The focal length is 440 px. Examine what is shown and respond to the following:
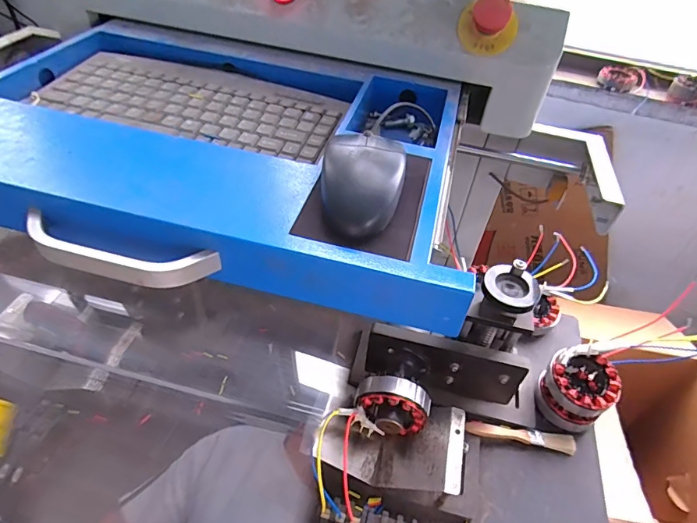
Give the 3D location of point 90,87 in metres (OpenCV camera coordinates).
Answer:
(-0.254, -0.172, 0.443)

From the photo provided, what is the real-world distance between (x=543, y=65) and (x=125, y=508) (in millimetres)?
733

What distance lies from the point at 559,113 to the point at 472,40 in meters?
0.824

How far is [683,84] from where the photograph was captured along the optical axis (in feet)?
3.309

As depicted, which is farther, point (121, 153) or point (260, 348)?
point (260, 348)

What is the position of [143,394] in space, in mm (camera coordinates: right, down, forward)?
(-272, 177, 592)

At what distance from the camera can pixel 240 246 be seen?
0.948ft

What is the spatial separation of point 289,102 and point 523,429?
19.88 inches

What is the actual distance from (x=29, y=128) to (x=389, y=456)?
48.4cm

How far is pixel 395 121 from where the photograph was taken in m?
0.478

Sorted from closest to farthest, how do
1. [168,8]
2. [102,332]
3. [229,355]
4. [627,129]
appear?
[168,8], [102,332], [229,355], [627,129]

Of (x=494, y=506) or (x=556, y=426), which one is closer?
(x=494, y=506)

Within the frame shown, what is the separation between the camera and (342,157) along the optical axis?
0.300 meters

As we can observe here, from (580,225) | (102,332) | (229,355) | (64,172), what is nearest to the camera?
(64,172)

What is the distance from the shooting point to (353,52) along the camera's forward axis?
0.468m

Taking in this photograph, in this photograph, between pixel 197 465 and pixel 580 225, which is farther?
pixel 580 225

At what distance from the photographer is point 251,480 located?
1.721 feet

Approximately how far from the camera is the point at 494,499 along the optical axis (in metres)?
0.523

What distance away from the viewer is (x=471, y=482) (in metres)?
0.523

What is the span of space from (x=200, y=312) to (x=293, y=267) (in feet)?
1.265

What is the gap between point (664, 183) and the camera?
1.169 metres

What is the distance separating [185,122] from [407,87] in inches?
9.10

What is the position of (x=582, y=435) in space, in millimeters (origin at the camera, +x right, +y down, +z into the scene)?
(321, 237, 586)
